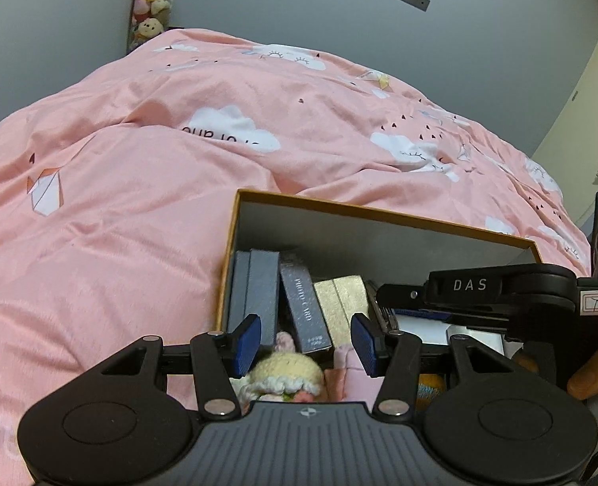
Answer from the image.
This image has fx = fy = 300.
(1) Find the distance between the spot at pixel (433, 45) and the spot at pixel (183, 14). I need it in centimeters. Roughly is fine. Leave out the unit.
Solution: 170
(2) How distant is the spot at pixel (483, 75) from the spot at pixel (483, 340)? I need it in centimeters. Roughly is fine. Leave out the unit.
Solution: 219
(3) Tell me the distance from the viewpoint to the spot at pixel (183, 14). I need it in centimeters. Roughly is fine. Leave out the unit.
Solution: 143
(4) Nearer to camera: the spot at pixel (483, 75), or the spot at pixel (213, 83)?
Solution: spot at pixel (213, 83)
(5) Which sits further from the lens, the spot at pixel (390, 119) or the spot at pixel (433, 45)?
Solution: spot at pixel (433, 45)
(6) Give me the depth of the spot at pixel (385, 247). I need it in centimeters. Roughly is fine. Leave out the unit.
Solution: 25
